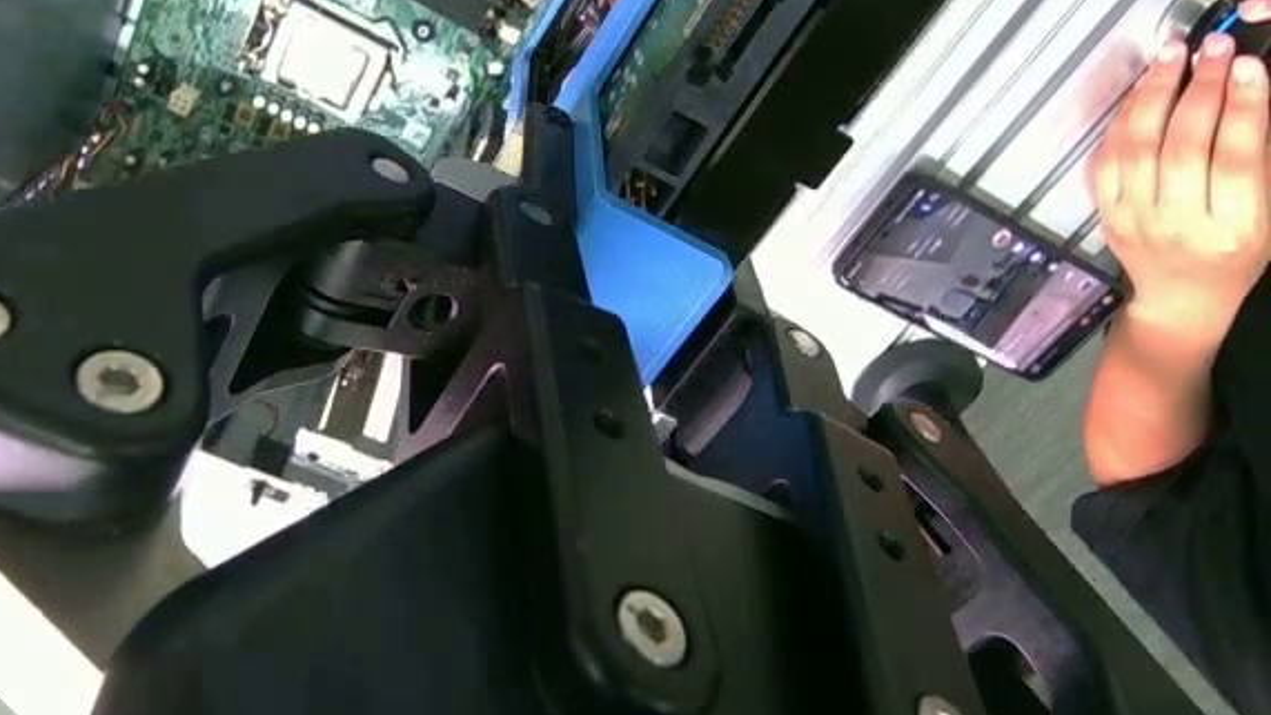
the phone width estimate: 7.9 centimetres
the phone depth value: 49.3 centimetres
